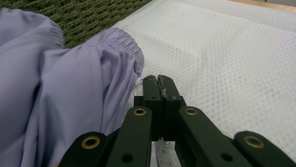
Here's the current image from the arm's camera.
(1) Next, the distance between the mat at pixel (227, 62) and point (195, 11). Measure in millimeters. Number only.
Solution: 158
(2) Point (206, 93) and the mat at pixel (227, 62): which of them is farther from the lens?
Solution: mat at pixel (227, 62)
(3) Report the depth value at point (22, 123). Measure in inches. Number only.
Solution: 3.2
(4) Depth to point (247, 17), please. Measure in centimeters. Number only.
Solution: 28.2
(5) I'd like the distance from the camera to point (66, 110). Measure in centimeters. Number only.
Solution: 9.0
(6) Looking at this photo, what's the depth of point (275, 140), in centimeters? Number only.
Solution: 14.2
